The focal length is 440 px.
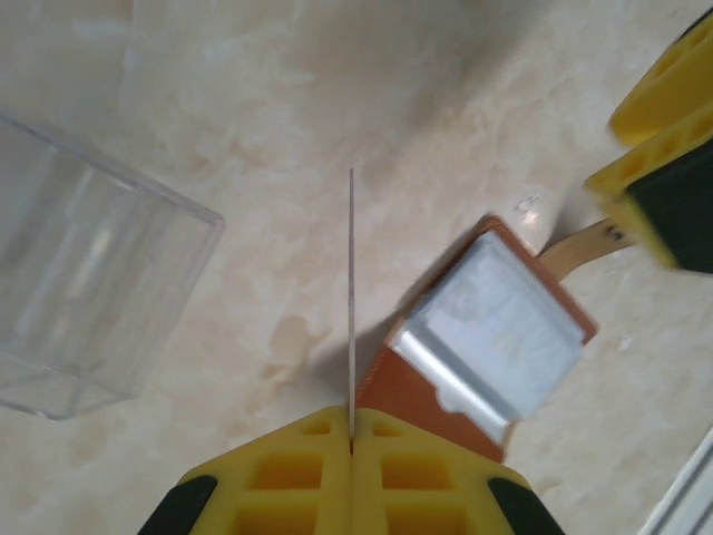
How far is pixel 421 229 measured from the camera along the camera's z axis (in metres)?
0.249

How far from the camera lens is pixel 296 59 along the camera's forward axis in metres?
0.226

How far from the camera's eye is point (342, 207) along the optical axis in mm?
239

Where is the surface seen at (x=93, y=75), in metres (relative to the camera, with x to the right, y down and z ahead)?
(-0.123, -0.094, 0.208)

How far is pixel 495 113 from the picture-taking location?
0.824 ft

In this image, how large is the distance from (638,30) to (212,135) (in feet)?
0.858

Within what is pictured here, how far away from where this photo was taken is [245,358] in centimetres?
23.7

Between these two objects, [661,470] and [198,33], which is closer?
[198,33]

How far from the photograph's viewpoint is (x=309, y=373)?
245mm

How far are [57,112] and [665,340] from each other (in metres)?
0.382

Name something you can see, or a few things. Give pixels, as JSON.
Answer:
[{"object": "credit card", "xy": [351, 290]}]

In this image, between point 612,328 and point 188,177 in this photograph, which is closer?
point 188,177

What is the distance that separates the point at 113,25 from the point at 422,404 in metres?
0.245

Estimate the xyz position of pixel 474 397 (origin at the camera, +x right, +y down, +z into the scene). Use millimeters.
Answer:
(72, 73, 252)

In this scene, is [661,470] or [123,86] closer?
[123,86]

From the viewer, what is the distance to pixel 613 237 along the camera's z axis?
244 mm

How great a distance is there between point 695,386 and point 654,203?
9.87 inches

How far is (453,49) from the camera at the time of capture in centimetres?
24.2
